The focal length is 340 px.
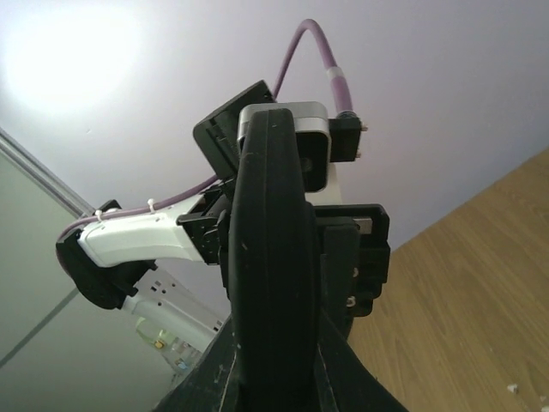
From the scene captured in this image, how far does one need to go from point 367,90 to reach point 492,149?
0.904 feet

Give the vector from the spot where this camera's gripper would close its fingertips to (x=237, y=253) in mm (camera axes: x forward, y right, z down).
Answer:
(-39, -7, -25)

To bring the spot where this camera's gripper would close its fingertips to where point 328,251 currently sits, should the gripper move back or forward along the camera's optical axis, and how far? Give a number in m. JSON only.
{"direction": "forward", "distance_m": 0.068}

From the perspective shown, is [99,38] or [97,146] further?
[97,146]

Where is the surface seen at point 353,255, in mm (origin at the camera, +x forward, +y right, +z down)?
(166, 39, 24)

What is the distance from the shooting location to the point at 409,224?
73.1 cm

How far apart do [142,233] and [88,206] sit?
1.604 ft

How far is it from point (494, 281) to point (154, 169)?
65.1 centimetres

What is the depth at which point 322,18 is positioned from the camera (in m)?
0.588

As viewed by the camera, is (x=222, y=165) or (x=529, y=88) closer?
(x=222, y=165)

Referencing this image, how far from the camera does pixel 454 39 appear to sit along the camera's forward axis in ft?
1.919

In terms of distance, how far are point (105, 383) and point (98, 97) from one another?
89.7cm

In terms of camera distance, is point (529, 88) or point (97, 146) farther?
point (97, 146)

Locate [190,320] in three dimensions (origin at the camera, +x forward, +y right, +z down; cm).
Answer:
(47.1, -12.0, 15.9)

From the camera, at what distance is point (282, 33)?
1.975 feet

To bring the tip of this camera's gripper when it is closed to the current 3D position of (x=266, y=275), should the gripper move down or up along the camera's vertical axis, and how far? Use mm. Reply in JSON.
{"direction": "up", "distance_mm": 22}

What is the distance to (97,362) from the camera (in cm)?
103.0

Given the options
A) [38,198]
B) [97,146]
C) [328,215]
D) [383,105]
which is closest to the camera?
[328,215]

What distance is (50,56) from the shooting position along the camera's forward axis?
0.642 metres

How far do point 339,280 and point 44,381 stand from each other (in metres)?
1.317

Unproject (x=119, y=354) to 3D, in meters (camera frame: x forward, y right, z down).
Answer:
(1.010, -0.475, 0.448)

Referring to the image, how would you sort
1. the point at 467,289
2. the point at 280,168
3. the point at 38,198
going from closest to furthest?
1. the point at 280,168
2. the point at 467,289
3. the point at 38,198

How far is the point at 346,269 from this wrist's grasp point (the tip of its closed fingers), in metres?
0.073

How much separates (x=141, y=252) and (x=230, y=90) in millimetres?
387

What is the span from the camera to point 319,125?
0.483 ft

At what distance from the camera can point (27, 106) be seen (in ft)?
2.243

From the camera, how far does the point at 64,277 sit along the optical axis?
0.892 meters
